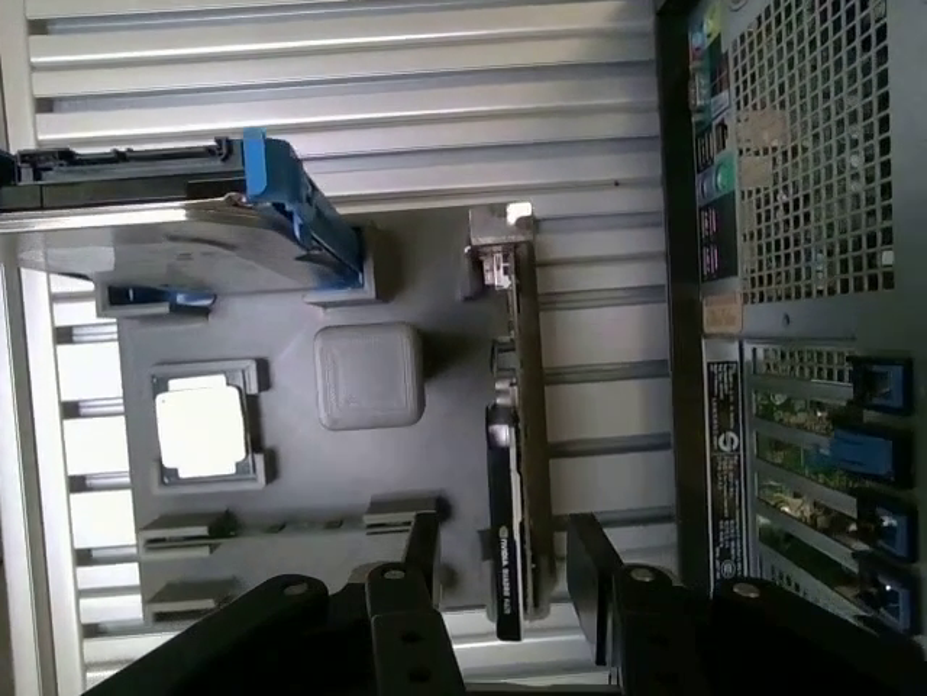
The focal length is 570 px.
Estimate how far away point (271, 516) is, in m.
0.298
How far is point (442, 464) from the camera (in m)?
0.300
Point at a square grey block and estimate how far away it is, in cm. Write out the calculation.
Pixel: (368, 363)
Endpoints: (317, 380), (421, 373)
Apparent size = sqrt((421 - 317)^2 + (380 - 373)^2) = 104 px
Actual size: about 2.9 cm
Distance = focal length * actual size / apparent size = 570 * 2.9 / 104 = 15.9 cm
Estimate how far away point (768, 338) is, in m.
0.226
